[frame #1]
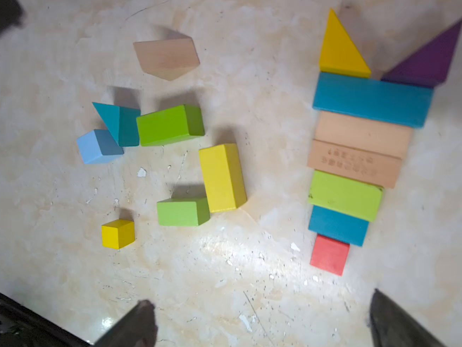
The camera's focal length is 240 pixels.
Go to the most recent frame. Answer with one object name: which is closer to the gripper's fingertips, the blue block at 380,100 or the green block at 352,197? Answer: the green block
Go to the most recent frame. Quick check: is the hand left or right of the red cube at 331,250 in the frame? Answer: left
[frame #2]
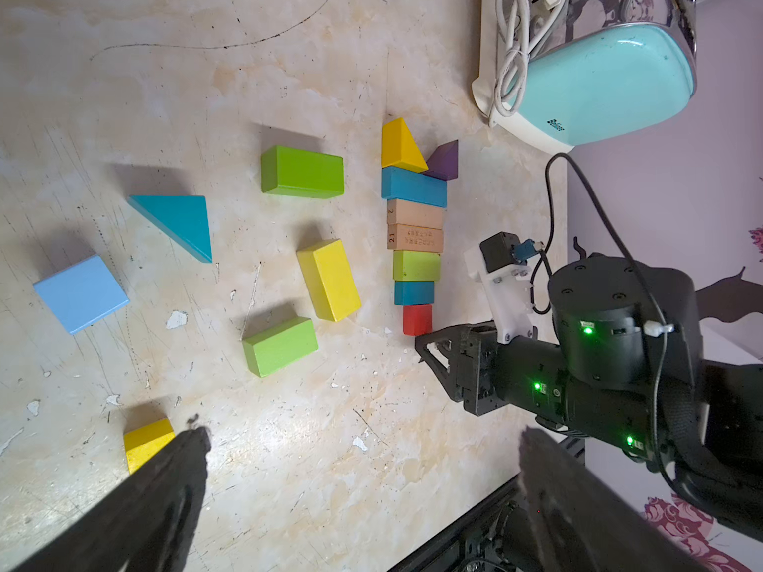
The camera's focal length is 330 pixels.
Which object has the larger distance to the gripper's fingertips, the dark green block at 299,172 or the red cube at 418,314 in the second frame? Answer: the red cube
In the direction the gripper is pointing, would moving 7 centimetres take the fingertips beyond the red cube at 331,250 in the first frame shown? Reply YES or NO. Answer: NO
